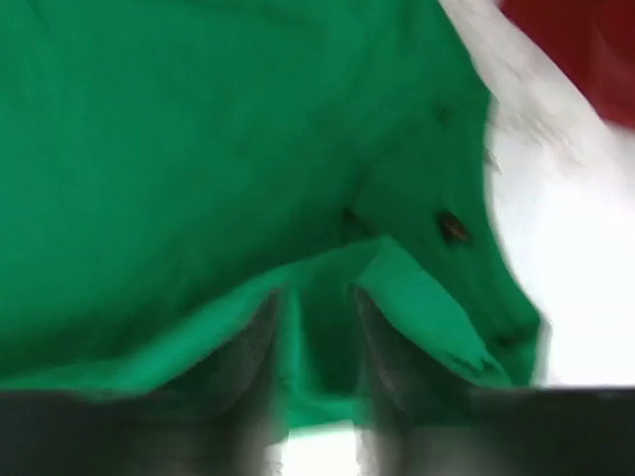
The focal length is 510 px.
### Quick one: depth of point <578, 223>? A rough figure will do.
11 inches

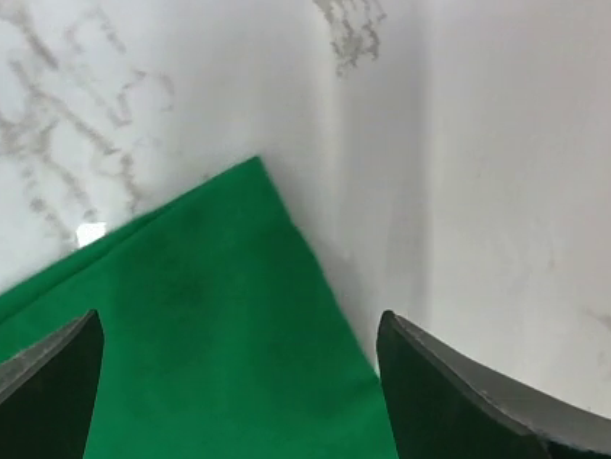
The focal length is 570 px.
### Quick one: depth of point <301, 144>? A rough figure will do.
6 inches

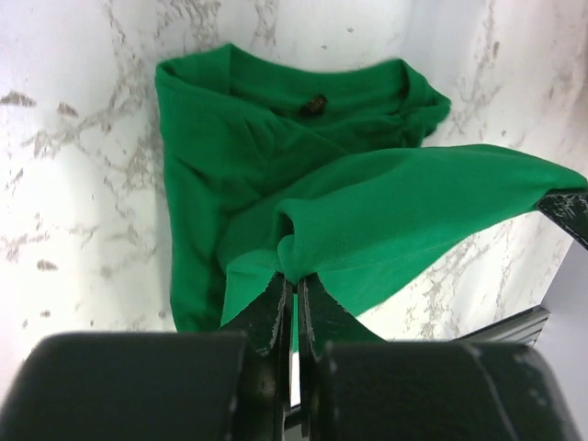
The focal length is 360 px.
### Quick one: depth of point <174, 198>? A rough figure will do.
8 inches

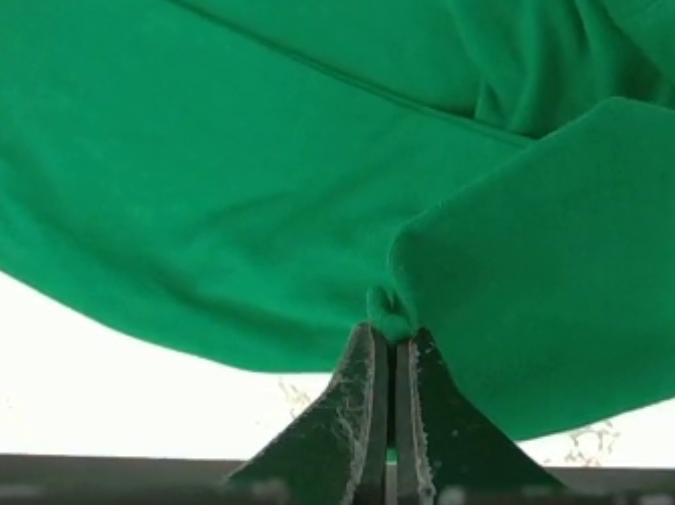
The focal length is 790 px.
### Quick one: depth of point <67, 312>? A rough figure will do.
14 inches

